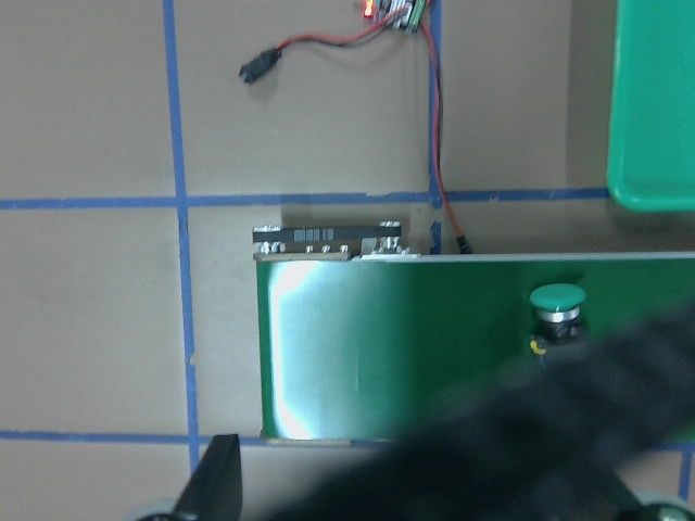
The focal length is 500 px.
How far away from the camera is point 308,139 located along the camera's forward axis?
465 mm

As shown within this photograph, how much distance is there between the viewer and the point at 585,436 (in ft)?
0.511

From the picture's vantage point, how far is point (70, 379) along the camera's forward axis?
0.517 m

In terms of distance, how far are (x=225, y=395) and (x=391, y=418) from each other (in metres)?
0.181

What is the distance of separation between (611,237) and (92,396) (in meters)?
0.531

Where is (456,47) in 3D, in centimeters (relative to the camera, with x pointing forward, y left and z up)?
(44.4, -9.4, 19.0)

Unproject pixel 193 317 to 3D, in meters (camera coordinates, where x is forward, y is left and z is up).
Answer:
(0.498, 0.155, -0.054)

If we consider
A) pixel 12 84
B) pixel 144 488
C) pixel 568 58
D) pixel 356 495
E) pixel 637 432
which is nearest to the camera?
pixel 356 495

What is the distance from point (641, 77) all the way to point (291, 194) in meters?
0.325

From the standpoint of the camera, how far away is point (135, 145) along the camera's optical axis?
47.8 cm

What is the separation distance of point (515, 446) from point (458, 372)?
269mm

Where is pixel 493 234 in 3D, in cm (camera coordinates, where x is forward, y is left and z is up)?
(46.4, -13.2, 2.5)

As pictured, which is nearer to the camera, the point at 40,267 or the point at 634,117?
the point at 634,117

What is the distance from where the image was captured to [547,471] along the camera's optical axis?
0.452ft

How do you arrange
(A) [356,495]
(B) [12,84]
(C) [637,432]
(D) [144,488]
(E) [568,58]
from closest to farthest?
(A) [356,495] < (C) [637,432] < (E) [568,58] < (B) [12,84] < (D) [144,488]

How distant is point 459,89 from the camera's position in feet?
1.473

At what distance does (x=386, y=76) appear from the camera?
45.2cm

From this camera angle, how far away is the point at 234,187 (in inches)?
18.76

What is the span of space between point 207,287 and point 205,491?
1.272ft

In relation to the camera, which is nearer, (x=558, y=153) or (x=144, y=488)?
(x=558, y=153)

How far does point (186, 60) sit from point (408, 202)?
243 millimetres

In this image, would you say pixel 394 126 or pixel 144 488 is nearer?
pixel 394 126

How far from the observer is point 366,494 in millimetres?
133
